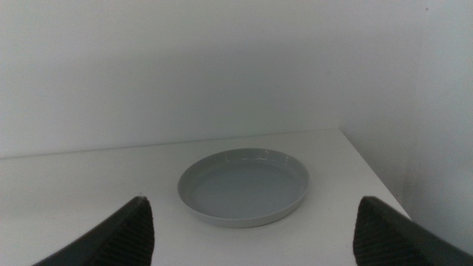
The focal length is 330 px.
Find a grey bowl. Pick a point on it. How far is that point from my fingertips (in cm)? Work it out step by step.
Where the fingertips would meet: pixel (255, 221), depth ~ 11.9 cm
Grey bowl: pixel (242, 188), depth ~ 48.5 cm
Forward = object depth - fingertip depth = 48.5 - 11.9 = 36.6 cm
Right of the fingertips ~ 0.1 cm
Down from the fingertips ~ 4.9 cm
Distance = sqrt(forward**2 + right**2 + down**2) = sqrt(36.6**2 + 0.1**2 + 4.9**2) = 36.9 cm
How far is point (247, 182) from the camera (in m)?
0.498
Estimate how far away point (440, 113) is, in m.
0.566
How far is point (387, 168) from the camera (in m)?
0.709
